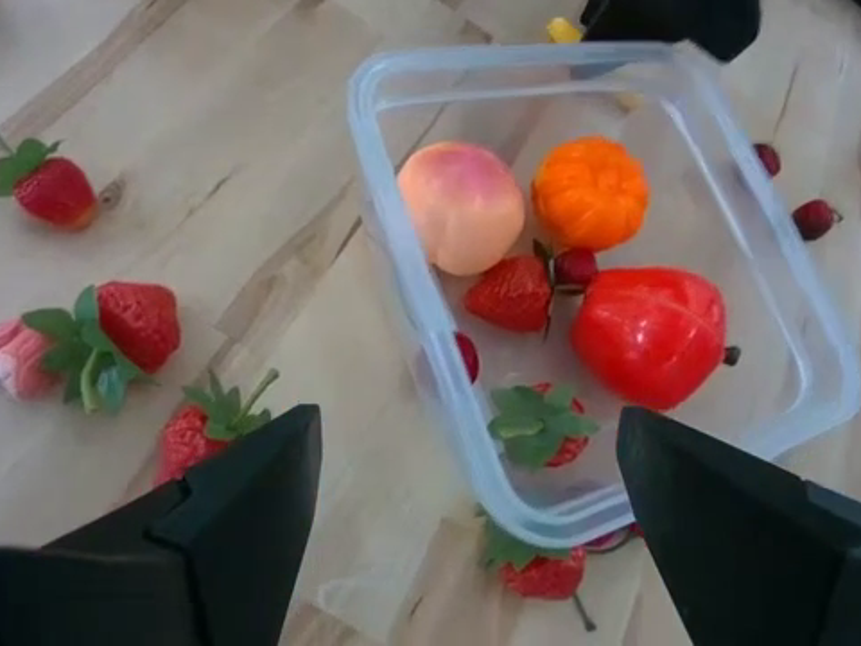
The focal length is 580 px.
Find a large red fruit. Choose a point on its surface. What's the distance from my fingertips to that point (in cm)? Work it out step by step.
Where the fingertips would meet: at (473, 430), depth ≈ 11.0 cm
Large red fruit: at (648, 332), depth ≈ 22.3 cm
Ahead = object depth - fingertip depth = 22.3 - 11.0 = 11.3 cm
Right of the fingertips ≈ 7.8 cm
Down from the fingertips ≈ -1.8 cm
Distance = √(ahead² + right² + down²) = √(11.3² + 7.8² + (-1.8)²) = 13.8 cm
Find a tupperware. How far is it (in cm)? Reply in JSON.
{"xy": [564, 83], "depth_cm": 23.8}
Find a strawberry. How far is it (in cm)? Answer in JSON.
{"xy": [42, 178], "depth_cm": 19.9}
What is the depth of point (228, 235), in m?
0.233
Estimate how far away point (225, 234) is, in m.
0.233
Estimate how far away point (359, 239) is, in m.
0.252
